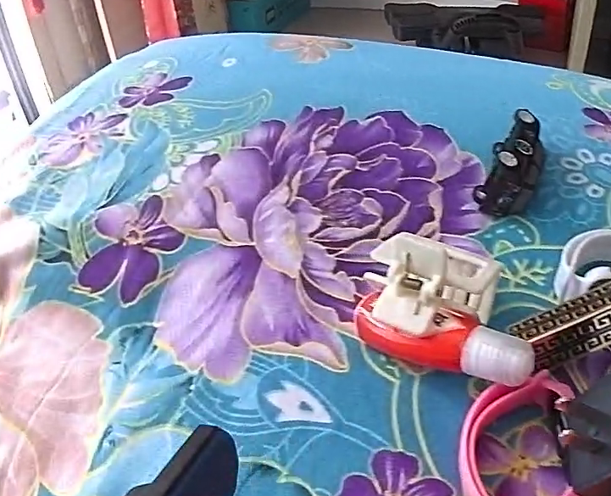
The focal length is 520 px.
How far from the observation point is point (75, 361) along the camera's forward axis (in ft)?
0.797

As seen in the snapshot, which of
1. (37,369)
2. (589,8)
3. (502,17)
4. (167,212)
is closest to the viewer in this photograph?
(37,369)

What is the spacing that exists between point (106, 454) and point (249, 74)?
1.048 feet

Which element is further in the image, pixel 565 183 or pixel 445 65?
pixel 445 65

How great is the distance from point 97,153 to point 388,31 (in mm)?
1288

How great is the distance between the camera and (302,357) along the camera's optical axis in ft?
0.740

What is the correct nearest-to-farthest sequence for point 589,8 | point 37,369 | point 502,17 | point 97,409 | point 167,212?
point 97,409 → point 37,369 → point 167,212 → point 589,8 → point 502,17

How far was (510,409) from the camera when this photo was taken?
0.613 ft

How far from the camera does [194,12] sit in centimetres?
129.3

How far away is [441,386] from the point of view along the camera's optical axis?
0.667ft

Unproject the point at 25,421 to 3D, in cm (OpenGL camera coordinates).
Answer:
(-14.4, -7.9, -22.1)

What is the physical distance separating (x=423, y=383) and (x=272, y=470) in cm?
7.1

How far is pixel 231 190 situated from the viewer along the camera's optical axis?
1.030 feet

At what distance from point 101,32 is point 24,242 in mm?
1293

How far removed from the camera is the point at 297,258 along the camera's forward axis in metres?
0.266

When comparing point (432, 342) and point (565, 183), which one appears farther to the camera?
point (565, 183)

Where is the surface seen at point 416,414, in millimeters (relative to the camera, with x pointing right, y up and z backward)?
(42, -66, -195)

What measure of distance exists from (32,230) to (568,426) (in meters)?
0.316

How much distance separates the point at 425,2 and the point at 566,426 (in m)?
1.622

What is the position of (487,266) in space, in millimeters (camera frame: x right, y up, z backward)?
(75, -8, -206)

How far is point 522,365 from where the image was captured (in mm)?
173

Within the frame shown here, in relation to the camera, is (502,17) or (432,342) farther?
(502,17)

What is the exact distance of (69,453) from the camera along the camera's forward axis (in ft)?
0.681
